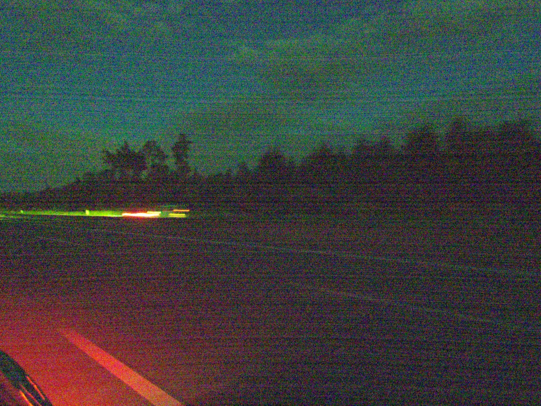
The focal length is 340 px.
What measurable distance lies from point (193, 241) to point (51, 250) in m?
5.05

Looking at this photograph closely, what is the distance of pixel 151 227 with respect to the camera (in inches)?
782

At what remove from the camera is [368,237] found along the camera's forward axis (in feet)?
34.6

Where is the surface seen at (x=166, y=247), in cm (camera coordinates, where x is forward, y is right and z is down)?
(1221, -370, 156)

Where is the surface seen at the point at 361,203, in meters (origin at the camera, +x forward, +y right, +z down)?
(39.91, 10.94, 0.04)

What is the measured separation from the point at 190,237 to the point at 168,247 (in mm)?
3631

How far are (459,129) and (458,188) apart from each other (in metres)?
9.39

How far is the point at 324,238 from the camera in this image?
38.2 ft

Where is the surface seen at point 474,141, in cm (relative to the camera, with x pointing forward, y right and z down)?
(4556, 2820, -818)

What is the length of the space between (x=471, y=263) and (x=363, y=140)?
60.9 metres

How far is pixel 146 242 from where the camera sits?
1463cm

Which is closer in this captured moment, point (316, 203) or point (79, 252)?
point (79, 252)

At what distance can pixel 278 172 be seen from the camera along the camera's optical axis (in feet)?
248

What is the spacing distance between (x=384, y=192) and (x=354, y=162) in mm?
11681

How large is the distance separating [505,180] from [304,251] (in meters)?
43.0

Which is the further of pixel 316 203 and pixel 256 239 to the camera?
pixel 316 203

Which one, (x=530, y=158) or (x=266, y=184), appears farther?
(x=266, y=184)

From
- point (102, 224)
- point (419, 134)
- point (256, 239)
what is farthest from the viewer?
point (419, 134)

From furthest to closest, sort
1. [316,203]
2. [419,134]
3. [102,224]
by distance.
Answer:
[419,134] > [316,203] > [102,224]

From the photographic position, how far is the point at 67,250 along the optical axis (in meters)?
12.5

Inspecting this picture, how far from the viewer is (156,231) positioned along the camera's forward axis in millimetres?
19193

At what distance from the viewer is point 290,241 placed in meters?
12.5

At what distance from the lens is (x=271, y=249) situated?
1114cm
